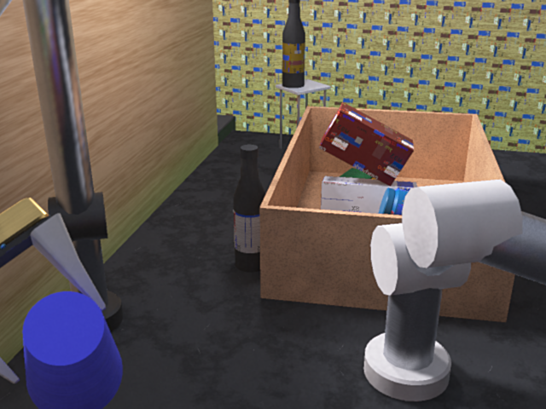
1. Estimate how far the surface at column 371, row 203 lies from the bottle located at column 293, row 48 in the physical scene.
1.7 ft
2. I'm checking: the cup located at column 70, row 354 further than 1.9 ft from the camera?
No
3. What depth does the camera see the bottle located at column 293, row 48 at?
5.3 ft
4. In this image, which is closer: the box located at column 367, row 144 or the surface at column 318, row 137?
The box located at column 367, row 144
